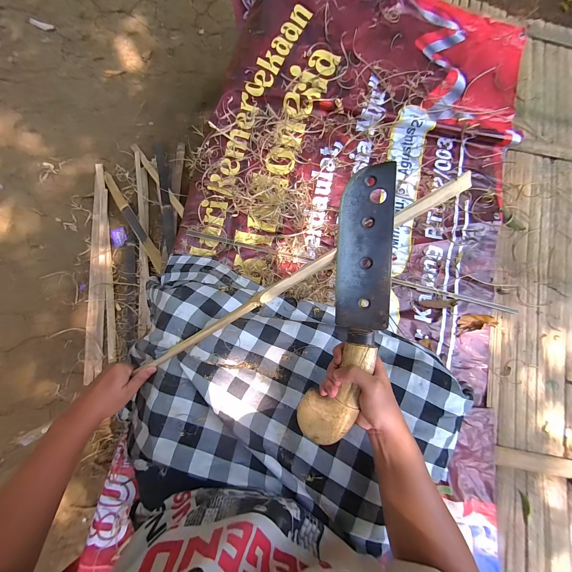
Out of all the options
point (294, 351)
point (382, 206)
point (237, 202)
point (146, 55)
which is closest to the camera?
point (382, 206)

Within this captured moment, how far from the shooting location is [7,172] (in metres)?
1.065

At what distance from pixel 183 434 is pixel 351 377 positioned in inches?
10.93

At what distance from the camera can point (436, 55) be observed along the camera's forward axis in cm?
75.7

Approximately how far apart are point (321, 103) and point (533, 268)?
0.750 meters

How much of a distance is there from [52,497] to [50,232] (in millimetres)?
1175

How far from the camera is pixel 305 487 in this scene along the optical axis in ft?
1.246

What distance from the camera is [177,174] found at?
3.446 ft

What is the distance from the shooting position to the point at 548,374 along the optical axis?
62.1cm

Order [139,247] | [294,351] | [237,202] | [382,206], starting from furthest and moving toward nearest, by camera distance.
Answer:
[139,247] > [237,202] > [294,351] > [382,206]

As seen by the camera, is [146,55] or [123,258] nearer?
[123,258]

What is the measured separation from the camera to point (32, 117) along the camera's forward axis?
3.528ft

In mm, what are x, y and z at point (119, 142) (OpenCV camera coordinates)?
(-737, -631, 1067)

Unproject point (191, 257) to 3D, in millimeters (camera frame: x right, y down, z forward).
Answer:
(-242, -72, 618)

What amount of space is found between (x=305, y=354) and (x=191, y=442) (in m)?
0.224

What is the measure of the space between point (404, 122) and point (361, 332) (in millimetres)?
688

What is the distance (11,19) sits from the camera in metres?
1.111

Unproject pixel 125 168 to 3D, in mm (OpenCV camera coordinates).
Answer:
(-704, -513, 1059)

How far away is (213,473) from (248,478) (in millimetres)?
54

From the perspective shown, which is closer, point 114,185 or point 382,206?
point 382,206

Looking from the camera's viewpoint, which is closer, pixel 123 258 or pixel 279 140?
pixel 279 140

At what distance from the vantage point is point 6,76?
3.564ft

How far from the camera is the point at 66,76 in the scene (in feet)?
3.690
